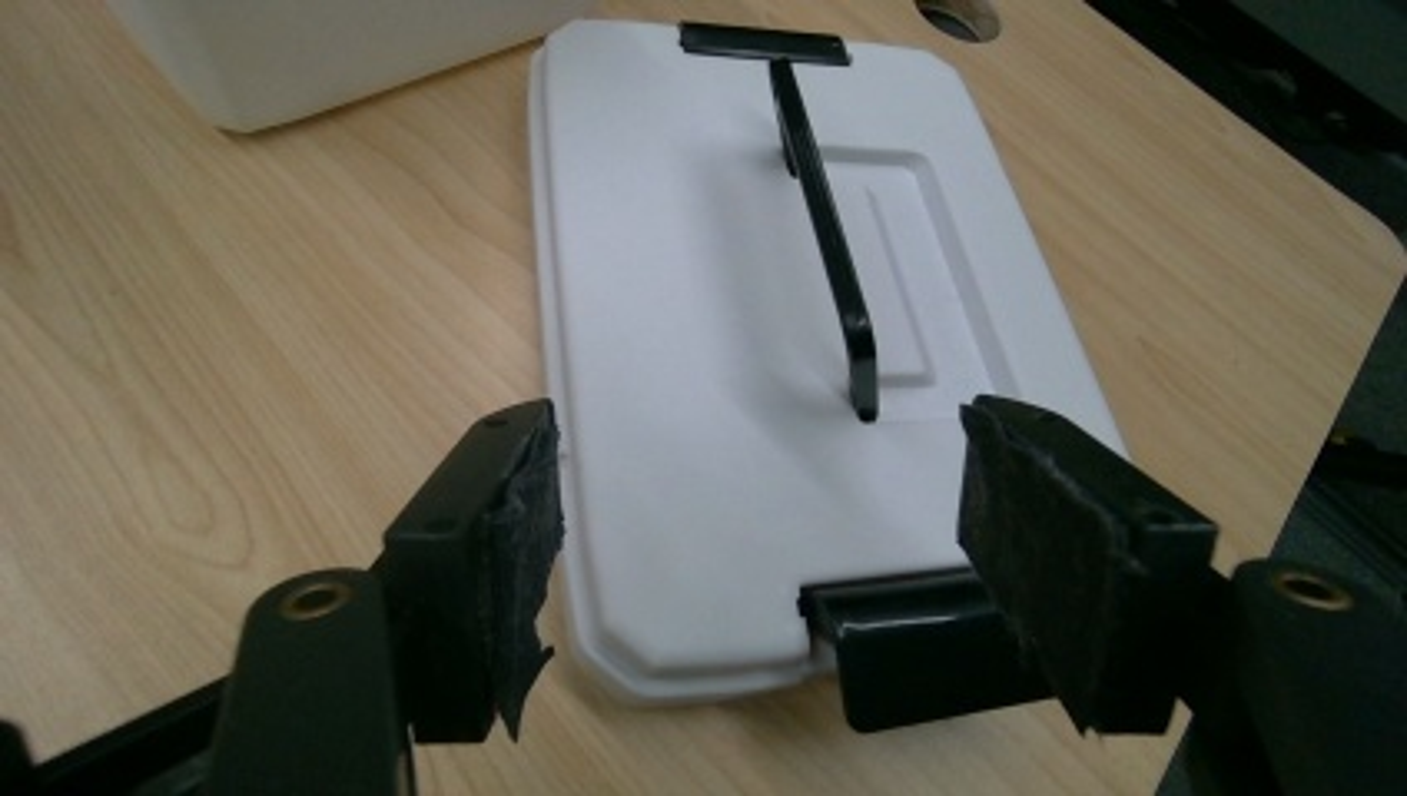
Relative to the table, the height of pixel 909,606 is 3.9cm.
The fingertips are 10.6cm off the table.
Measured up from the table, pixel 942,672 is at 3.8cm.
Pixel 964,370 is 2.2cm above the table.
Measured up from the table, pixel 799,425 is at 2.8cm.
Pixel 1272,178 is 0.0cm above the table.
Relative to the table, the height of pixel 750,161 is 2.7cm.
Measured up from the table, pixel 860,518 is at 2.9cm.
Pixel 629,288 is 2.7cm above the table.
